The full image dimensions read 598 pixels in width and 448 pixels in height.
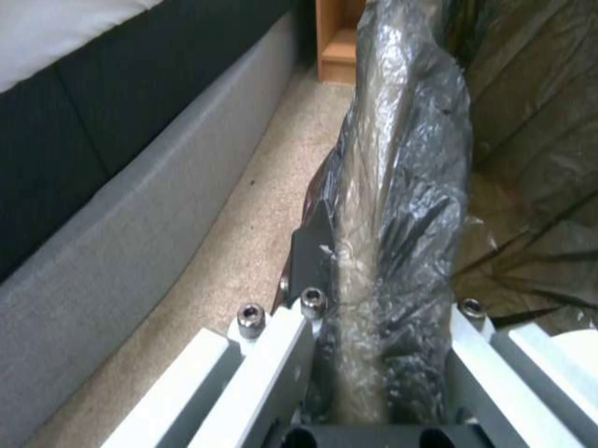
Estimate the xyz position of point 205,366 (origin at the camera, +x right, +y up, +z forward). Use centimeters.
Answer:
(-2.5, -2.8, 7.9)

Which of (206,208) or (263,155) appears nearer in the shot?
(206,208)

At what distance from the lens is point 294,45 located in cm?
89.1

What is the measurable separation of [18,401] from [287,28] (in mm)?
799

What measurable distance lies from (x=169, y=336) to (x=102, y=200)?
0.18 metres

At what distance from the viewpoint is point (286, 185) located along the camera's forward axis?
637 millimetres

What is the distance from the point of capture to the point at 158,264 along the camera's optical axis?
482 mm

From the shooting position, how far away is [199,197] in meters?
0.54

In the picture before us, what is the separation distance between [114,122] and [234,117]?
0.838 feet

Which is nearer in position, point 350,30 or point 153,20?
point 153,20

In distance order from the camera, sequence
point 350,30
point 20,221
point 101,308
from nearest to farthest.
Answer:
point 20,221 → point 101,308 → point 350,30

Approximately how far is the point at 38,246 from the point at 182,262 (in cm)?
21.3

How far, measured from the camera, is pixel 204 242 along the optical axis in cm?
57.0

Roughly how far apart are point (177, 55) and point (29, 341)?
0.35m

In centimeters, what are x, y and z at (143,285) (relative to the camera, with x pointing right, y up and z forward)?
(-24.4, -6.9, 46.7)

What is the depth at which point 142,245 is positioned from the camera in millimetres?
448

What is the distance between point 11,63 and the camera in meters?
0.28

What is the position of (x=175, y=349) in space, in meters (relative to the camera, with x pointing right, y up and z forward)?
(-0.185, -0.138, 0.448)

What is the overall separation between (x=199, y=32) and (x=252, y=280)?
0.33 metres

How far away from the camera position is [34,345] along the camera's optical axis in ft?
1.17

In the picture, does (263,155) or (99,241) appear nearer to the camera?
(99,241)

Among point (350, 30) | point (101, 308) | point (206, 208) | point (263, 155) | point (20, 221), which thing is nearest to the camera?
point (20, 221)

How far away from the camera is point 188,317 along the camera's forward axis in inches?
18.75
